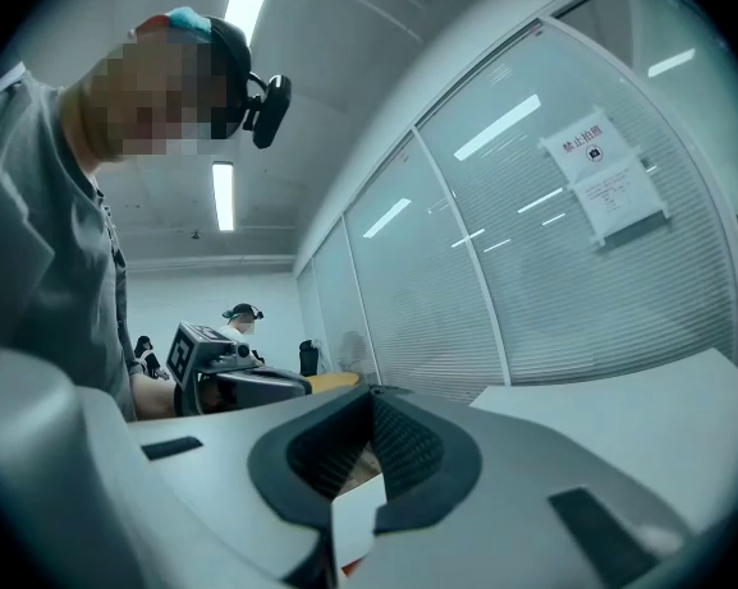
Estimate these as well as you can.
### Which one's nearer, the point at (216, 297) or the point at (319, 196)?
The point at (319, 196)

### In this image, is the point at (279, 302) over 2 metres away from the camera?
Yes

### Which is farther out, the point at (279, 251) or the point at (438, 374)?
The point at (279, 251)

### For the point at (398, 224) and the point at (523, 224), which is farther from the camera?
The point at (398, 224)

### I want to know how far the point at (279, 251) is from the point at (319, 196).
1.70 metres

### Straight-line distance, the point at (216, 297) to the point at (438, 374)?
3.60 metres

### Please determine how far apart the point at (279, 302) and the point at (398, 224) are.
2.87 metres

